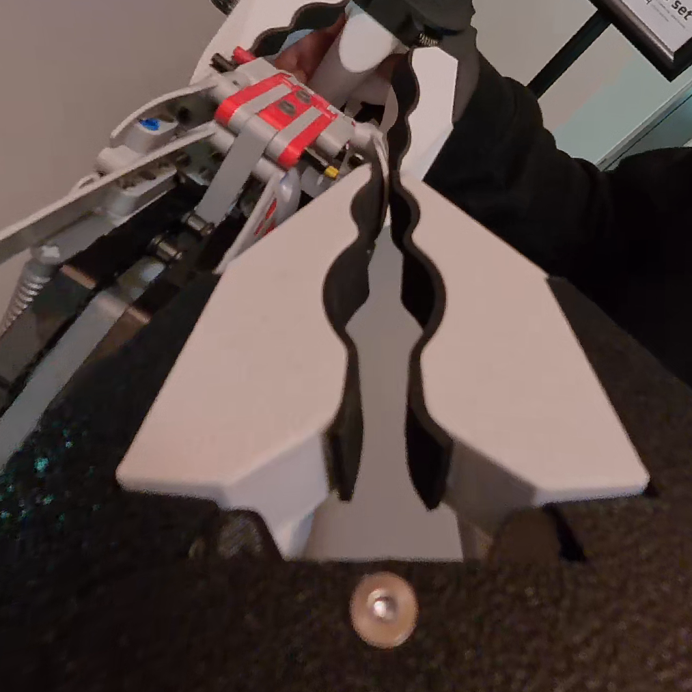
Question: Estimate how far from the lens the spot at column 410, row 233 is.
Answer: 10.6 cm.

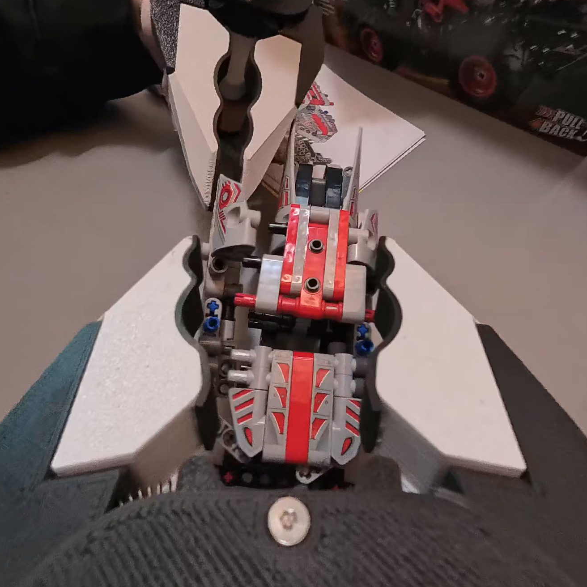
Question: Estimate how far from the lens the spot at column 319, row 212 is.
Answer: 14.4 cm.

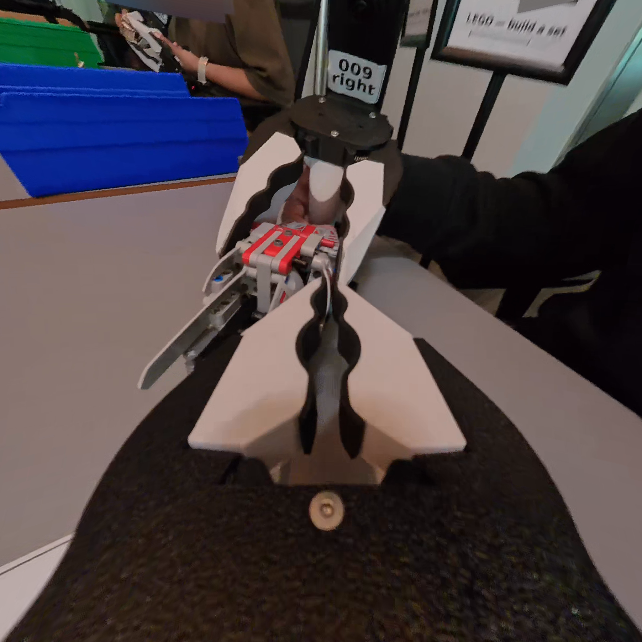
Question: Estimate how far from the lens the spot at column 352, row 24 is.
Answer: 16.4 cm.

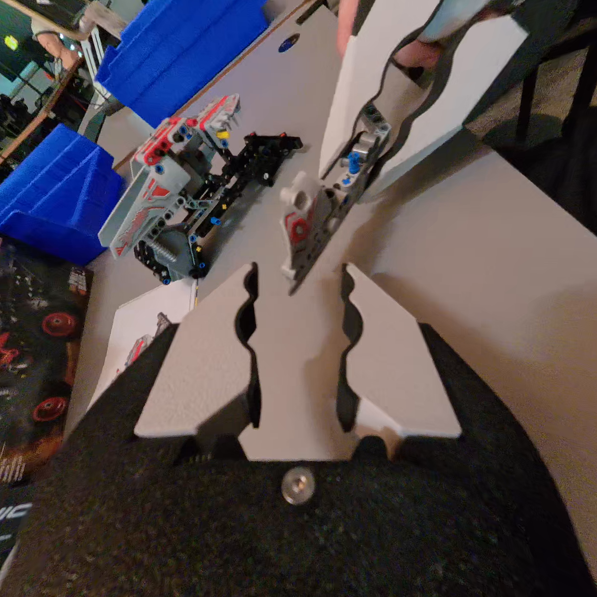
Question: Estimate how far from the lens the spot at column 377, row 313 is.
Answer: 9.9 cm.

